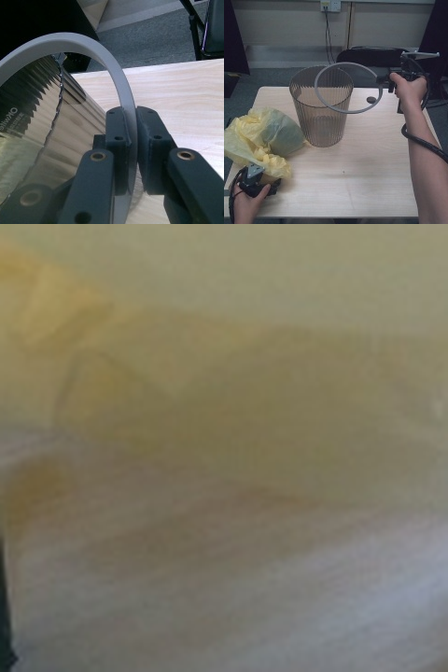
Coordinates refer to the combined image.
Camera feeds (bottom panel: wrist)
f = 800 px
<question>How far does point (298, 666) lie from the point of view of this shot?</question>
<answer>Close to 10.3 cm.</answer>
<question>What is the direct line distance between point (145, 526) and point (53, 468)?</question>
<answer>~1.7 cm</answer>
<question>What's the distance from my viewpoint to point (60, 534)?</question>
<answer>Estimated at 10.9 cm.</answer>
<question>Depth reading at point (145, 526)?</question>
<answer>Its depth is about 11.1 cm.</answer>
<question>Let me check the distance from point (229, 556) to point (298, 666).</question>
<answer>I'd say 1.8 cm.</answer>
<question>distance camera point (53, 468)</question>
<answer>Its depth is about 10.1 cm.</answer>
